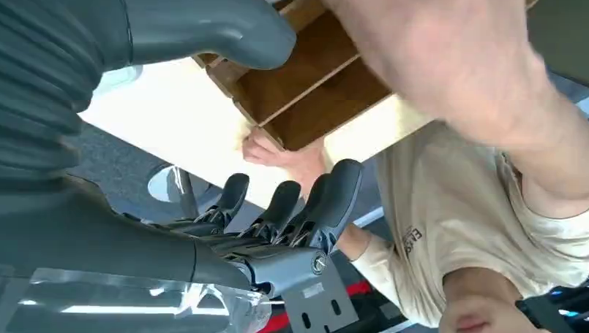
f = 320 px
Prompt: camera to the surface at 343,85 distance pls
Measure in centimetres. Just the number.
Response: 25.1

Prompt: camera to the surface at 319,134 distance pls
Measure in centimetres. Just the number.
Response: 24.1

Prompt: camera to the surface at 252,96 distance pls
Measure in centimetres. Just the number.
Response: 24.5

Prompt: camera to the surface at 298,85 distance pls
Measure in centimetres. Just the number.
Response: 22.8

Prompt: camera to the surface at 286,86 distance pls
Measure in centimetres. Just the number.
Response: 23.3

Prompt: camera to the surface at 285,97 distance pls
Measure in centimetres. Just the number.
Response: 22.8

